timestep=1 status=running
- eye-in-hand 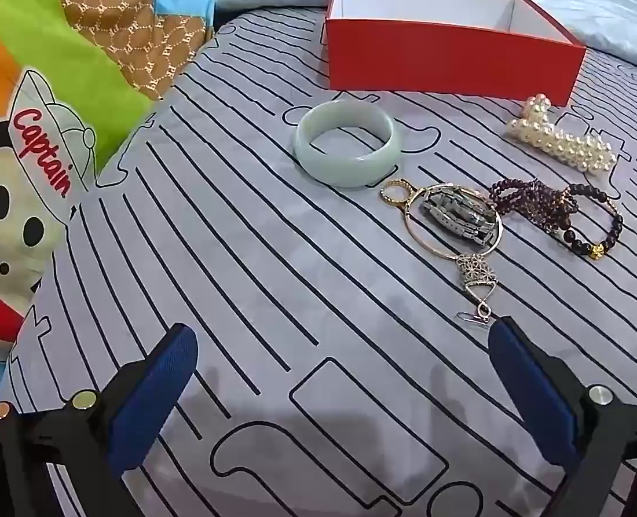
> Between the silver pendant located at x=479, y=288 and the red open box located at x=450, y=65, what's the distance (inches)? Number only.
7.5
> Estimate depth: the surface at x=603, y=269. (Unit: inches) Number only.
6.8
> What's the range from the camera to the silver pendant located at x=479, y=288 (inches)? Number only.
7.1
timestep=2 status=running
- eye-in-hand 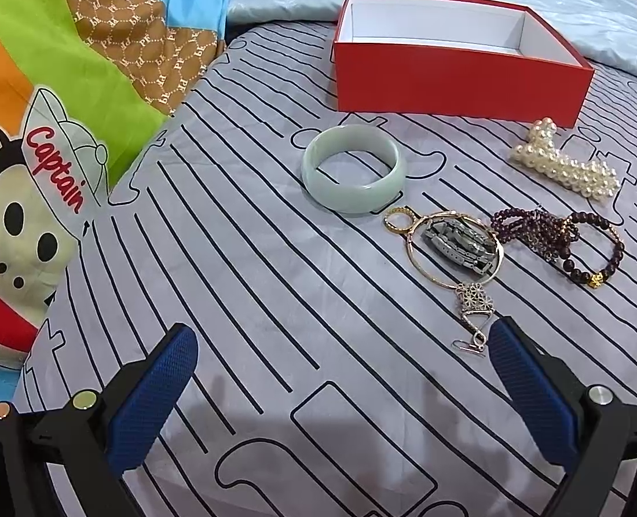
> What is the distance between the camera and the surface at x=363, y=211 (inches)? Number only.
9.1
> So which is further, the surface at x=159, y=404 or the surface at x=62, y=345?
surface at x=62, y=345
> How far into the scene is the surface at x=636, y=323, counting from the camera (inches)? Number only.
6.3
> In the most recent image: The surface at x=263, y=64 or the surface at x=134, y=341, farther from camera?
surface at x=263, y=64
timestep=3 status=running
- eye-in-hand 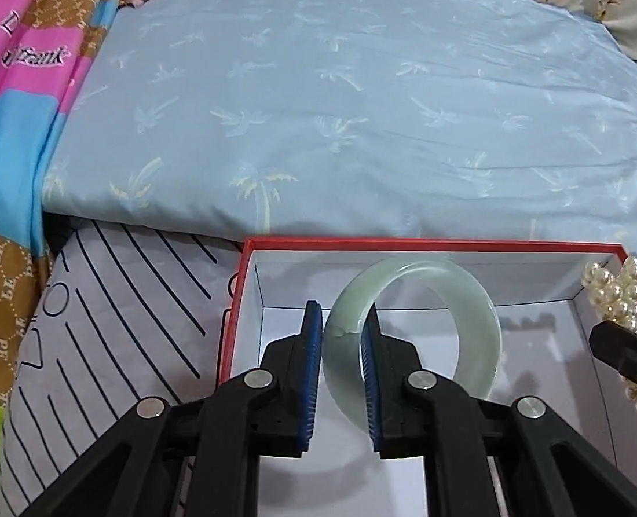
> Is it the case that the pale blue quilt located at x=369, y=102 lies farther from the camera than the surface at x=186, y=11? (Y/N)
N
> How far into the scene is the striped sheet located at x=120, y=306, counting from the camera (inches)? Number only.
8.0
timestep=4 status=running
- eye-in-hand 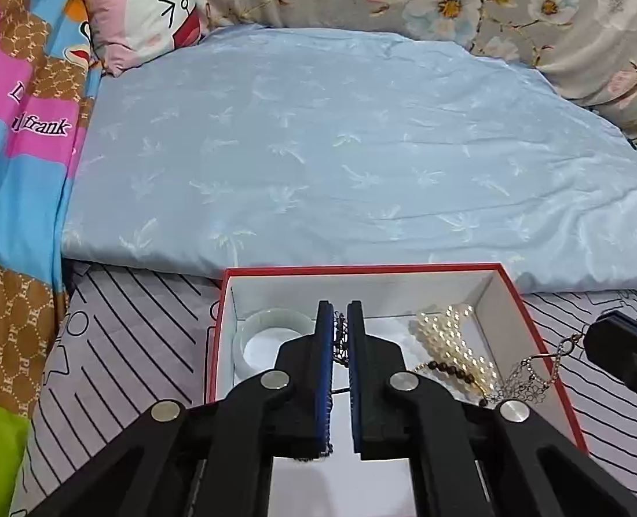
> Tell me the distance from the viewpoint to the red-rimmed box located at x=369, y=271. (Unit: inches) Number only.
10.7
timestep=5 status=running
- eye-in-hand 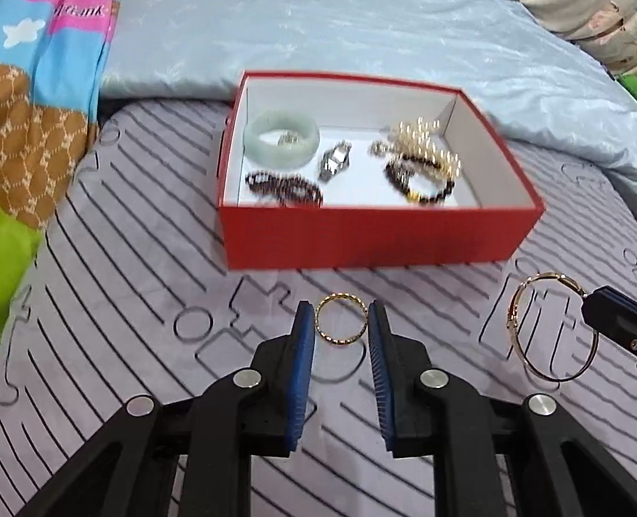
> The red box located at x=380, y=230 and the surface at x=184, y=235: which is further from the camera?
surface at x=184, y=235
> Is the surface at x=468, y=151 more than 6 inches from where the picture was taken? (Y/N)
Y
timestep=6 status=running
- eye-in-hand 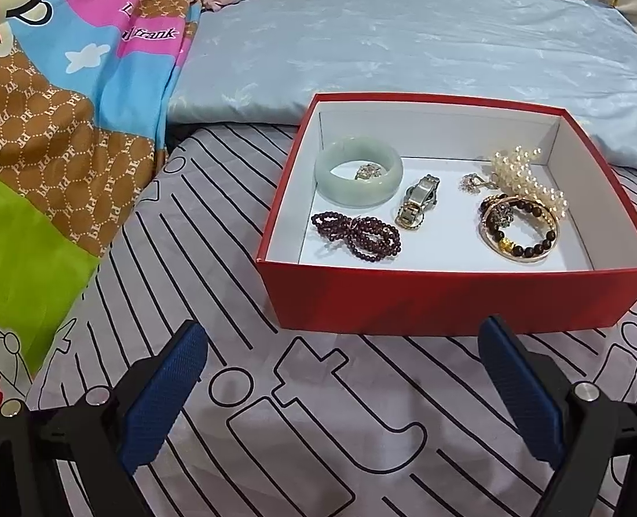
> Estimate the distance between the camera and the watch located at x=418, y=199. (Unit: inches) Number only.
10.1
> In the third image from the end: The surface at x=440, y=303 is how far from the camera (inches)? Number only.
11.9
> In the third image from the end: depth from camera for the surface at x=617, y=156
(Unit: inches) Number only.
24.2
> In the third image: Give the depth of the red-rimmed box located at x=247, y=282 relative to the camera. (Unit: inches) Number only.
6.3
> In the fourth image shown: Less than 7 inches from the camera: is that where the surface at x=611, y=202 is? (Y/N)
N
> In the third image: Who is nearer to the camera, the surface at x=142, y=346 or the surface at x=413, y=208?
surface at x=142, y=346
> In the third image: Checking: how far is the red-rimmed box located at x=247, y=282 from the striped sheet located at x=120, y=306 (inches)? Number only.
4.2
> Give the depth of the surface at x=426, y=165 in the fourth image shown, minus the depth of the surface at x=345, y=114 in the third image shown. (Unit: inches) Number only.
6.5
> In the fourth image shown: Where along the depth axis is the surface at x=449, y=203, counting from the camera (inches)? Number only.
15.0
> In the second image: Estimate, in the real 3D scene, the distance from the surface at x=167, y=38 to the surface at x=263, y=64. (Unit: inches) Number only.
7.4
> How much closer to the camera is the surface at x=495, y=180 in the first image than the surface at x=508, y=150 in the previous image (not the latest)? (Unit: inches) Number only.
2.0
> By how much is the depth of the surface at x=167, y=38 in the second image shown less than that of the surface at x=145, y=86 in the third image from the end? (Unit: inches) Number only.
4.9
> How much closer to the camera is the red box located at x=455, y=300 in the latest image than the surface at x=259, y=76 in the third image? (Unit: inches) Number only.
5.1
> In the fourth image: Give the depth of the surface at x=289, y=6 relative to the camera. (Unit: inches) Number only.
30.8
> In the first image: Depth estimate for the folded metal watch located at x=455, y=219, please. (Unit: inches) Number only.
7.7
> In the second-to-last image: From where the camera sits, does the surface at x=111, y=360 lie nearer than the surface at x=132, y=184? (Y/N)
Y
